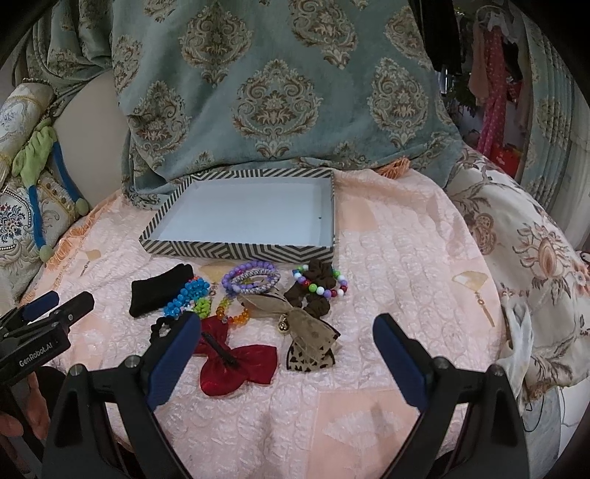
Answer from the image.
Which is farther away in this picture, the teal patterned drape at column 280, row 92 or the black pouch at column 159, row 291? Tell me briefly.
The teal patterned drape is further.

Find the distance between pixel column 353, row 429 and the camera. No need to be exact. Tell me briefly.
Roughly 153 mm.

Give me the direct distance from the black pouch at column 159, row 291 to pixel column 376, row 93. No need to be exact. Tell me briefly.
Best guess: 595 mm.

